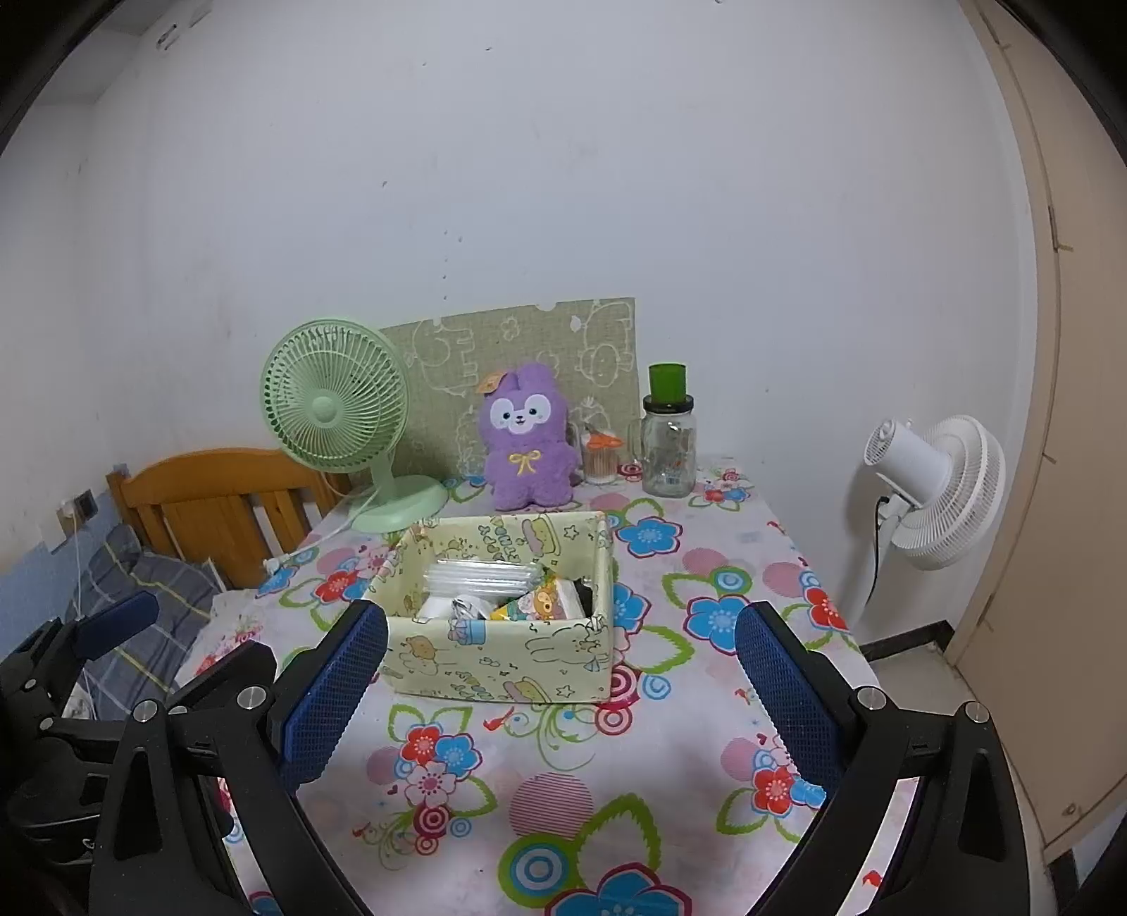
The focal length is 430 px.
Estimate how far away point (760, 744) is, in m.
0.253
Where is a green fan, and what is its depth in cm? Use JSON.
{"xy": [334, 380], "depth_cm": 47.4}
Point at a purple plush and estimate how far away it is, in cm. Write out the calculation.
Location: (522, 421)
Edges: (484, 441), (565, 431)
Size in the image = sqrt((565 - 484)**2 + (441 - 431)**2) = 82 px
True size ~ 12.0 cm
Distance = focal length * true size / size in the image = 430 * 12.0 / 82 = 62.9 cm
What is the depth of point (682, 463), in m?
0.589
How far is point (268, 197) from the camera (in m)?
0.538
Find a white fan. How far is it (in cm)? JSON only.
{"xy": [929, 472], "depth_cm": 51.9}
